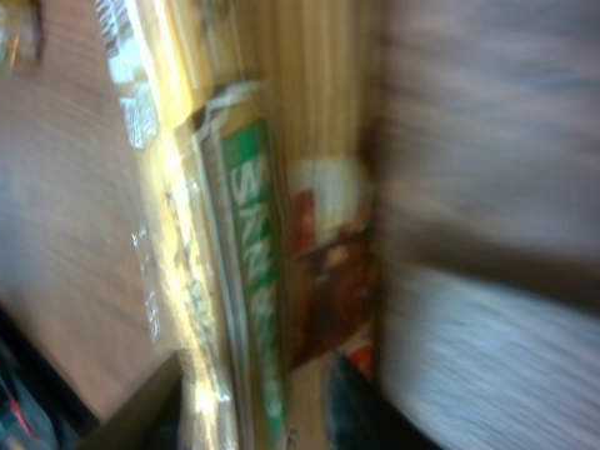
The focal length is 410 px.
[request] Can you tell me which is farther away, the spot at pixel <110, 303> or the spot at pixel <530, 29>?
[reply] The spot at pixel <110, 303>
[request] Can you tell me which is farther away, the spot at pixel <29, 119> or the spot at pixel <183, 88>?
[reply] The spot at pixel <29, 119>
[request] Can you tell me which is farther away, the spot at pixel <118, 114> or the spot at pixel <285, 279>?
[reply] The spot at pixel <118, 114>
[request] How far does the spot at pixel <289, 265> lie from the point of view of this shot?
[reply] About 3.7 inches
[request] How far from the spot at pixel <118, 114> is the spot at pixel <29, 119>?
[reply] About 3.8 inches
